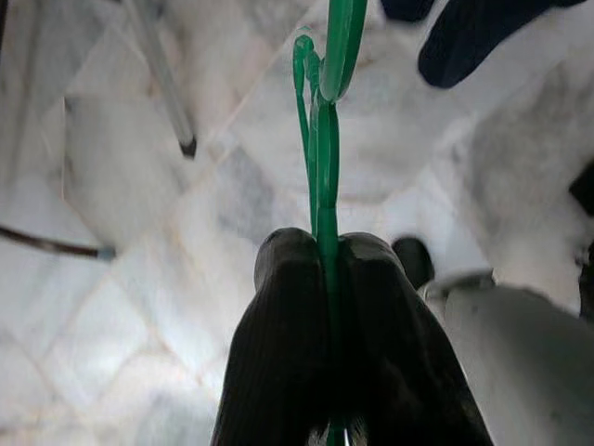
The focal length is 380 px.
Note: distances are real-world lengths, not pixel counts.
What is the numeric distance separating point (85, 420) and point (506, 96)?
0.922 meters

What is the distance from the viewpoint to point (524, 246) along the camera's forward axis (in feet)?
1.824

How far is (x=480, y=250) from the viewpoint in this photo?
22.32 inches

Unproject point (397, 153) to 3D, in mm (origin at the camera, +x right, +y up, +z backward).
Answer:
(151, 107, -582)

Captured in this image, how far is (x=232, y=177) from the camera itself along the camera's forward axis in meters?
0.622

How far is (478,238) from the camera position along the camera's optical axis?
0.567m

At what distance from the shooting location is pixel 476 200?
0.567m

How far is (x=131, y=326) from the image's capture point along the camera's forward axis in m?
0.671

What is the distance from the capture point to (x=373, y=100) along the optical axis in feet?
1.915

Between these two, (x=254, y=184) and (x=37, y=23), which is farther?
(x=37, y=23)

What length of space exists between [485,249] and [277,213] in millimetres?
327

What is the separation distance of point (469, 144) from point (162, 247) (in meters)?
0.528

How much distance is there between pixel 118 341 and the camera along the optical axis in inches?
26.72

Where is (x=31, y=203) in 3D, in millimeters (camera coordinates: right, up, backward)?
(-528, 37, -731)

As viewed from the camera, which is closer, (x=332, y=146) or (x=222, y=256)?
(x=332, y=146)

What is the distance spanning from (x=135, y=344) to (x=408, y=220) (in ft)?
1.717

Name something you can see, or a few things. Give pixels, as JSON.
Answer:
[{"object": "green hanger", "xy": [319, 139]}]

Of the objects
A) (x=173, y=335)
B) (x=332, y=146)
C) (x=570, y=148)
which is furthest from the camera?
(x=173, y=335)
